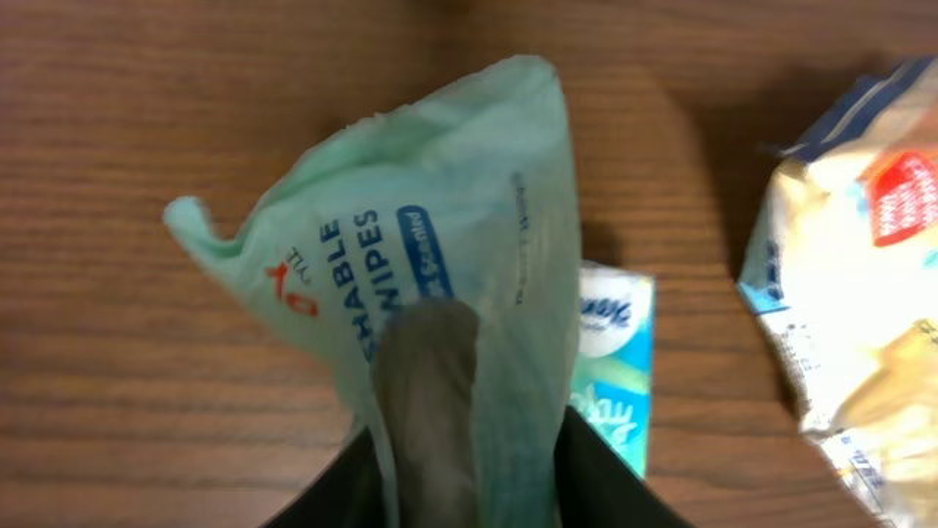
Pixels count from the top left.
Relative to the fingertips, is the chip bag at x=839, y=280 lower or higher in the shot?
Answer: higher
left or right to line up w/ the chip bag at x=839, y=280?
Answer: right
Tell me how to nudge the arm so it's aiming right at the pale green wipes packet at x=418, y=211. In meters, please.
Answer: 0.009 left / 0.043 up
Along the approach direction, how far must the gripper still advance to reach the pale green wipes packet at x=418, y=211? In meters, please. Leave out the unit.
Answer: 0.011
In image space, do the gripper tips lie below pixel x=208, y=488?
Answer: no
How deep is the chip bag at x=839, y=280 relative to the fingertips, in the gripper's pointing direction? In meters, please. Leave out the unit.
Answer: 0.064
